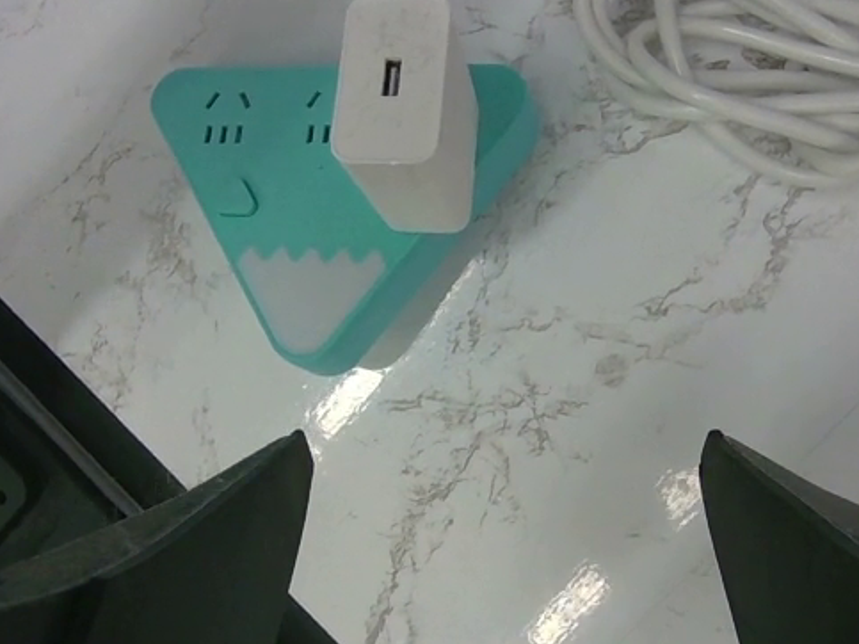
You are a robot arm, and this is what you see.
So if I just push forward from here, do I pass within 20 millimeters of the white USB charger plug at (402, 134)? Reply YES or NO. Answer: NO
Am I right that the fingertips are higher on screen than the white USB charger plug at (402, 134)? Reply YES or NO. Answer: NO
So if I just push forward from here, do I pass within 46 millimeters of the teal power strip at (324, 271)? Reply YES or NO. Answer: NO
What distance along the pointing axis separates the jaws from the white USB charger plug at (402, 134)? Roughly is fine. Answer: approx. 94 millimeters
